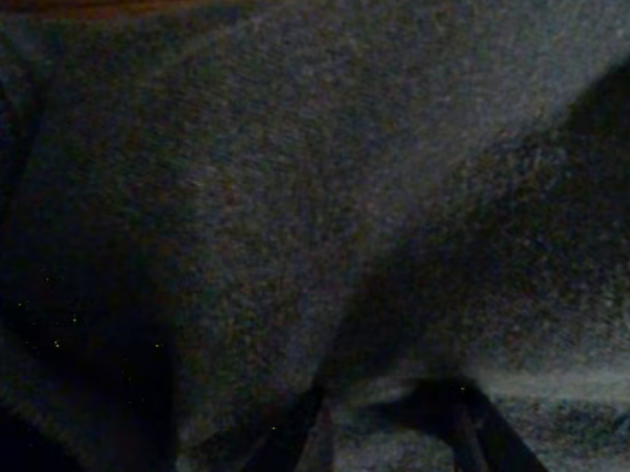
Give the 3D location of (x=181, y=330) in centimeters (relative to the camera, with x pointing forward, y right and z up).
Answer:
(11.0, -2.5, -1.8)

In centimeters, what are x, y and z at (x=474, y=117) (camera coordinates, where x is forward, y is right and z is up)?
(9.0, 2.7, 2.0)

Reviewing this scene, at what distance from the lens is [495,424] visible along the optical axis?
75 mm

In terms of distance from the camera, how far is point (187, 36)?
102 millimetres

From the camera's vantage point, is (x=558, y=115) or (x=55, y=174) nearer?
(x=558, y=115)

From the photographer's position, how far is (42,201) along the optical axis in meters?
0.11

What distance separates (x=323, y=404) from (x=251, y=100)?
5.2 cm

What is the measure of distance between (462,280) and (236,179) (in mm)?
43

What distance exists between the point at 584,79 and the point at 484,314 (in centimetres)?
4.3

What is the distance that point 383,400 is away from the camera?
10.4 cm

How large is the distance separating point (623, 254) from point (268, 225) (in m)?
0.06

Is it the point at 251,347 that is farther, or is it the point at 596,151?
the point at 251,347

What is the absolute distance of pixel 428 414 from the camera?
102mm

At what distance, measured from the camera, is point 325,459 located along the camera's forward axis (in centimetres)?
8.7

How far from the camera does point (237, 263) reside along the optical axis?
10.4cm

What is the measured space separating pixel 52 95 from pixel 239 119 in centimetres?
3.7

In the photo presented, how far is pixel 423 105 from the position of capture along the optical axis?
92 mm

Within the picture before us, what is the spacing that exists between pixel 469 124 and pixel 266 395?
6.2 cm

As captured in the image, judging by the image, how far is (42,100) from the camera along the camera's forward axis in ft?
0.36

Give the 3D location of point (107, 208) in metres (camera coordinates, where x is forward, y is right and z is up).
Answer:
(0.108, -0.037, 0.005)
